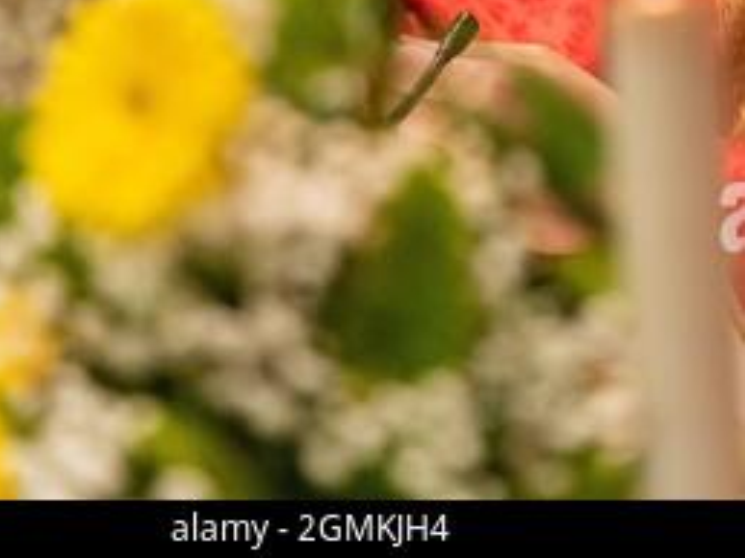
[request] width of the green leaf located at x=408, y=287 in metres?
[reply] ~0.04 meters
[request] Determine the distance from the green leaf located at x=408, y=287 to the yellow flower located at x=140, y=102. I need it in metres.
[reply] ~0.10 meters
